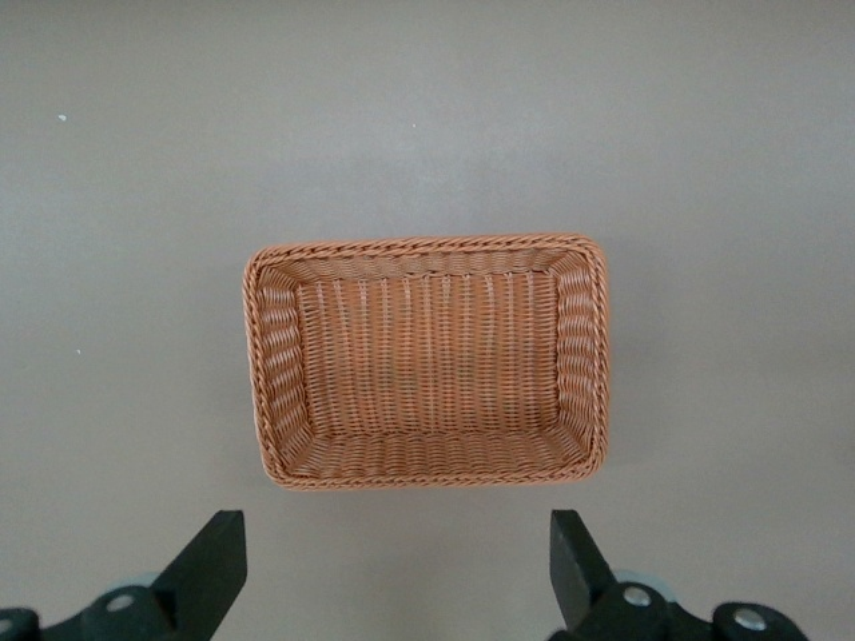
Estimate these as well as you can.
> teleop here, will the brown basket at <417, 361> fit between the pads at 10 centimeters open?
no
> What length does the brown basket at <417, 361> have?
around 33.9 centimeters
